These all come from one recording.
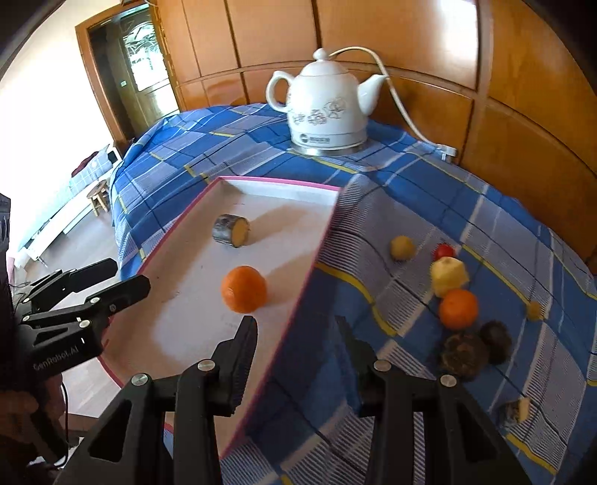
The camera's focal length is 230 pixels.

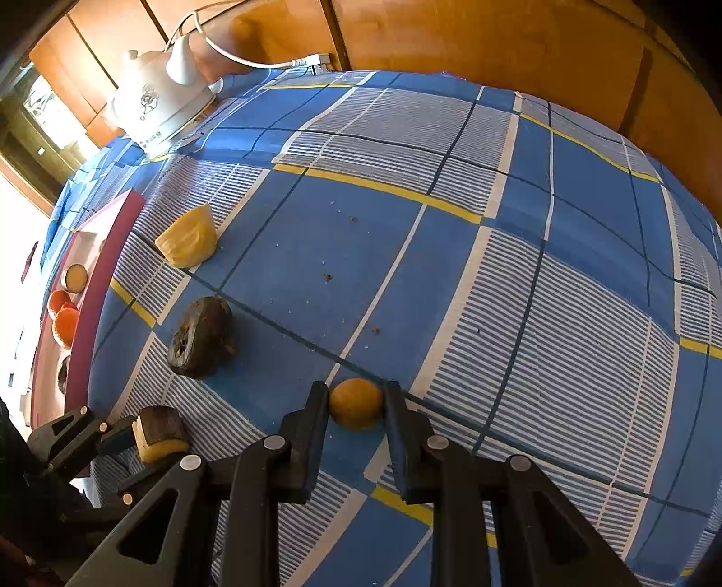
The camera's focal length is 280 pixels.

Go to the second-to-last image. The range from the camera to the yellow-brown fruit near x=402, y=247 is 218 millimeters.
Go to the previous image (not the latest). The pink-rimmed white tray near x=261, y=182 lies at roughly 302 millimeters from the camera.
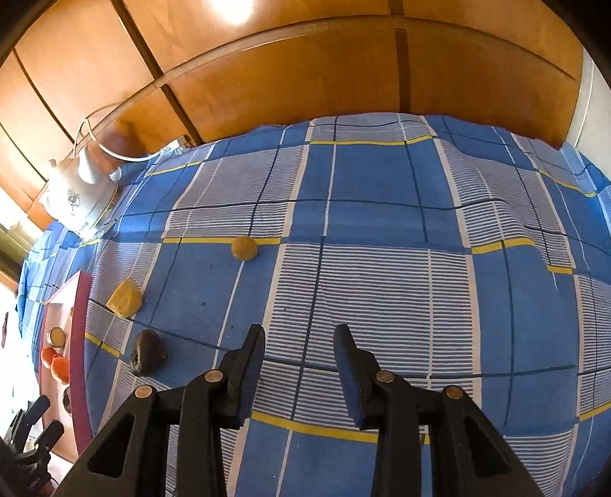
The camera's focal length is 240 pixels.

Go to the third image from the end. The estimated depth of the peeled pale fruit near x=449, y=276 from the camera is 175 millimeters.
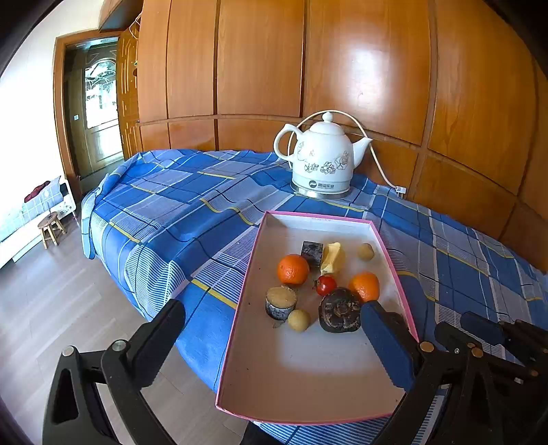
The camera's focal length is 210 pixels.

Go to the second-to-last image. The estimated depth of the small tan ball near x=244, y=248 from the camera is 215 millimeters.
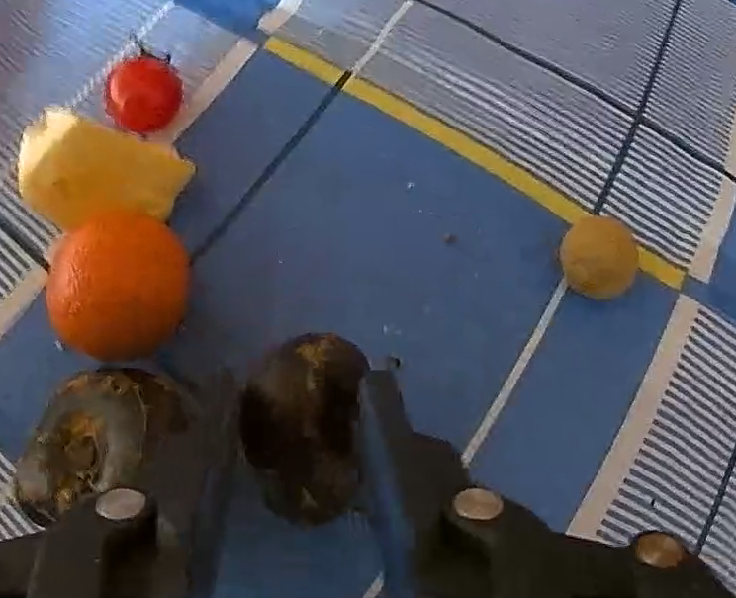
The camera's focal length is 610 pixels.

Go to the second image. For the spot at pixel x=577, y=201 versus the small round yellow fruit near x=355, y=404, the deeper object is the spot at pixel x=577, y=201.
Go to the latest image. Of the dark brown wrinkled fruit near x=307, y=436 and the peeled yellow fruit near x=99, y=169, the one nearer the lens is the dark brown wrinkled fruit.
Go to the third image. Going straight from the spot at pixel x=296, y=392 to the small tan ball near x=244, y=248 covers 132 millimeters.
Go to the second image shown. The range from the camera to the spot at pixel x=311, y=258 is 160 millimeters.
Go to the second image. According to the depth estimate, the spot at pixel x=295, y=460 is 73 millimeters from the camera.
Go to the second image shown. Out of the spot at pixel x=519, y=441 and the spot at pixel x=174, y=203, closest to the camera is the spot at pixel x=519, y=441.
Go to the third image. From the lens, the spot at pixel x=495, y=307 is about 144 millimeters away.
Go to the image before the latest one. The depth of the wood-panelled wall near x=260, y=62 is 529 millimeters.
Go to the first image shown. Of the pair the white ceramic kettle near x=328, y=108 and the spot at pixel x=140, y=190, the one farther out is the spot at pixel x=140, y=190.
